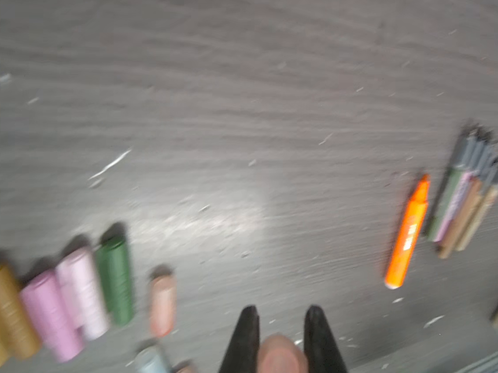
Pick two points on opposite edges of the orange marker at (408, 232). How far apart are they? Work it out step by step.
Actual span ≈ 12.2 cm
Endpoints: (391, 288), (427, 174)
Span in the image = √((427 - 391)² + (288 - 174)²) = 120 px
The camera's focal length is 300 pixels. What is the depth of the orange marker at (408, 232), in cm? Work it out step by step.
Distance = focal length × actual span / span in the image = 300 × 12.2 / 120 = 30.5 cm
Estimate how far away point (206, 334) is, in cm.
24.1
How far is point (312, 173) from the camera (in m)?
0.229
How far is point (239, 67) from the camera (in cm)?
17.6
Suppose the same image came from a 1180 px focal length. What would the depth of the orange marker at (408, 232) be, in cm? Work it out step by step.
Distance = focal length × actual span / span in the image = 1180 × 12.2 / 120 = 120.0 cm
